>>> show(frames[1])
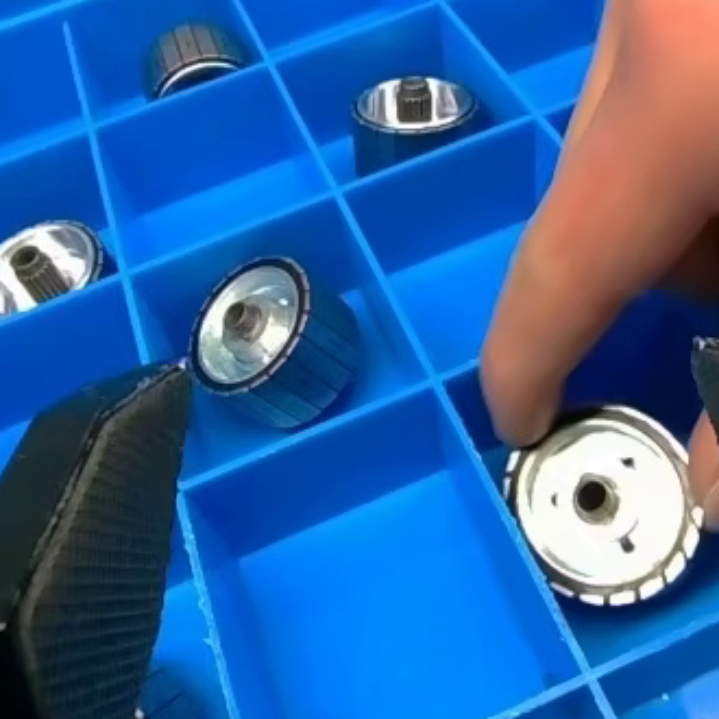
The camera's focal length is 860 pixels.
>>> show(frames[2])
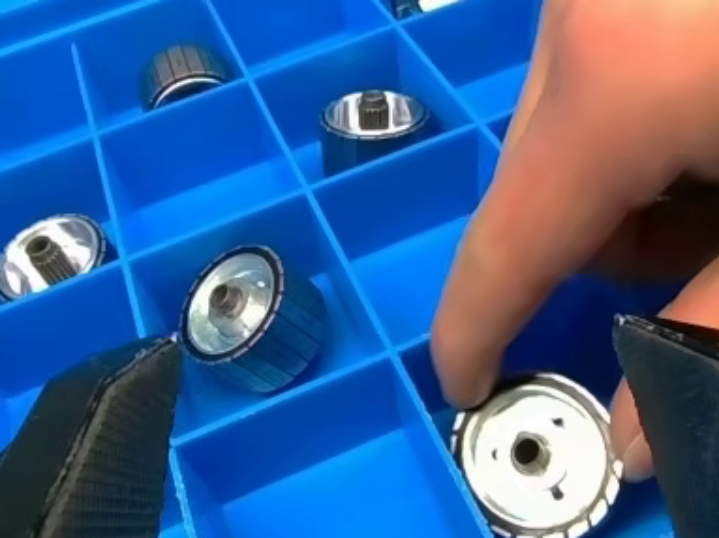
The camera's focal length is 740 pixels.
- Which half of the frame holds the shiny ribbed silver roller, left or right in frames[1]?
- Left
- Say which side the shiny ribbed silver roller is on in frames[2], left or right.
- Left
